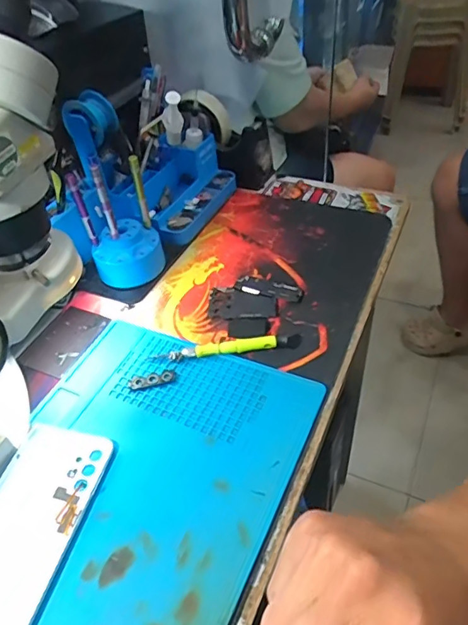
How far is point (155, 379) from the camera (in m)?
0.452
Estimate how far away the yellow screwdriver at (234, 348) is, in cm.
47.1
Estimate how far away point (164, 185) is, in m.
0.514
